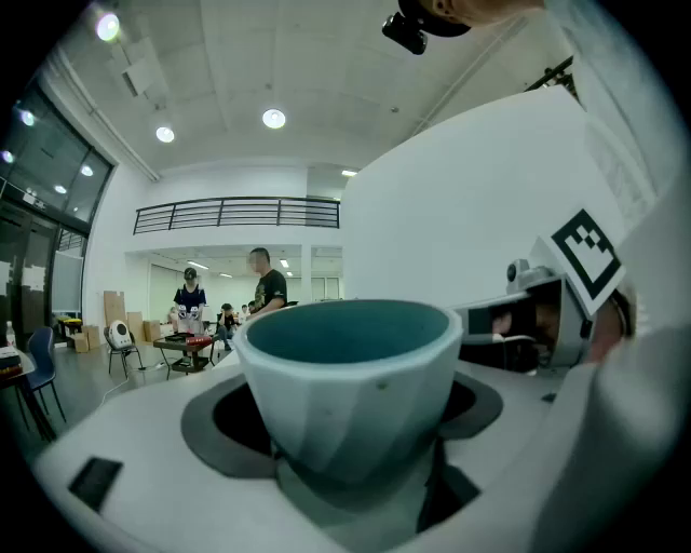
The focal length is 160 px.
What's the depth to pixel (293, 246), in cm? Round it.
374 centimeters.
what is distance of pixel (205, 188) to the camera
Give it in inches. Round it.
127 inches.
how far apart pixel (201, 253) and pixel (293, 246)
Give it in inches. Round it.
108 inches.
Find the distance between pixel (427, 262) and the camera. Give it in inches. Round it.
54 inches.
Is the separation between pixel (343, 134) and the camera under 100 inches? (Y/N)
N.
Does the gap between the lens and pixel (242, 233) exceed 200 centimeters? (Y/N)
Y.
